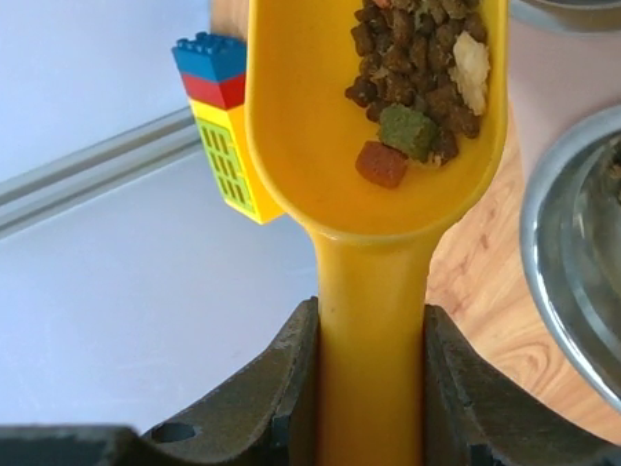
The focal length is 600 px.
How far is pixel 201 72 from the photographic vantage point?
0.439m

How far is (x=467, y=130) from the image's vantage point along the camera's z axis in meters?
0.125

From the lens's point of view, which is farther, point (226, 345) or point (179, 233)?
point (179, 233)

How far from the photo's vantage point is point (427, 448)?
11.1 cm

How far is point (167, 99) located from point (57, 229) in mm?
145

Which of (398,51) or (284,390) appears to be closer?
(284,390)

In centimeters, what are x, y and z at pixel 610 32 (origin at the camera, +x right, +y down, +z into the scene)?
(7.9, -5.3, 14.8)

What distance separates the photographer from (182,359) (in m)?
0.490

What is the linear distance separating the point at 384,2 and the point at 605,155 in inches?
3.82

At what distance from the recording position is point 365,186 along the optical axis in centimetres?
13.1

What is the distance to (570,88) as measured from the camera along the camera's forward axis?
0.550ft

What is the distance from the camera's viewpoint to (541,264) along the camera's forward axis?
0.212 meters

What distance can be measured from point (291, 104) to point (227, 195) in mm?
378

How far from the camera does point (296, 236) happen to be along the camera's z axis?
552 mm

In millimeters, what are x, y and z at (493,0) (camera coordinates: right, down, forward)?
(38, -49, 121)

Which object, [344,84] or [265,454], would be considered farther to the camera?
[344,84]

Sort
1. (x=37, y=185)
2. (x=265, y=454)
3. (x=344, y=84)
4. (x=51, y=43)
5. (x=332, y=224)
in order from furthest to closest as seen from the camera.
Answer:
(x=37, y=185) → (x=51, y=43) → (x=344, y=84) → (x=332, y=224) → (x=265, y=454)

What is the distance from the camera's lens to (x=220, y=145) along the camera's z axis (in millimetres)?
470

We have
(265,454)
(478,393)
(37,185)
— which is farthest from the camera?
(37,185)

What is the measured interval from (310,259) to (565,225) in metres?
0.349

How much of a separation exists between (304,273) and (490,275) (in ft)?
0.771

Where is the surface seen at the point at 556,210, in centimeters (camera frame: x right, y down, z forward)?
(8.7, -0.8, 20.1)

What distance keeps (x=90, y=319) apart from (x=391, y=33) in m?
0.422
